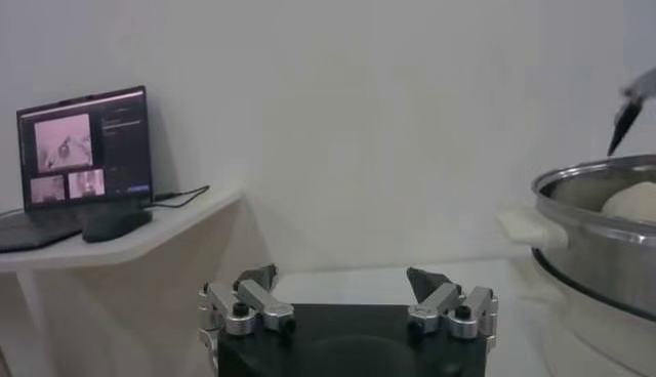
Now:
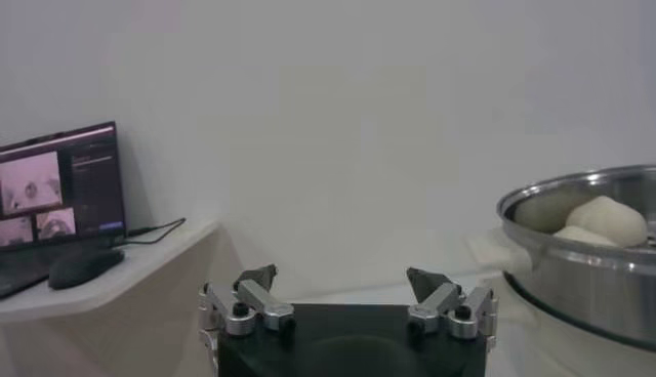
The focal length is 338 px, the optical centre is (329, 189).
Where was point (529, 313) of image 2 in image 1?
[558, 292]
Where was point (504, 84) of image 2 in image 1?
[543, 63]
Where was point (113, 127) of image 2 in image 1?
[142, 92]
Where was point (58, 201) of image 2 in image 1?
[89, 162]
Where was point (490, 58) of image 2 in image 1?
[530, 35]
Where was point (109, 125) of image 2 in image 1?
[138, 89]
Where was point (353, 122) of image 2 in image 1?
[381, 96]
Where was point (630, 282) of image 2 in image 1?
out of view
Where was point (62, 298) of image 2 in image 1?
[95, 250]
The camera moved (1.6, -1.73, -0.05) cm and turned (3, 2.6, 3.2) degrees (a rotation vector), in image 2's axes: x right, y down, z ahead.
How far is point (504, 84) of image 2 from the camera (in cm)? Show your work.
Match in image 1: (543, 63)
Lens distortion: small
Without the rotation = (543, 63) rotated by (-3, -2.6, -3.2) degrees = (512, 75)
Parallax in y = 75 - 84 = -9 px, too small to triangulate
Depth ≈ 62.6 cm
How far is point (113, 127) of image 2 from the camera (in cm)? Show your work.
Match in image 1: (142, 92)
Lens distortion: small
Without the rotation = (142, 92) rotated by (-3, -2.6, -3.2) degrees = (119, 120)
Parallax in y = 120 - 127 = -7 px, too small to triangulate
Depth ≈ 70.8 cm
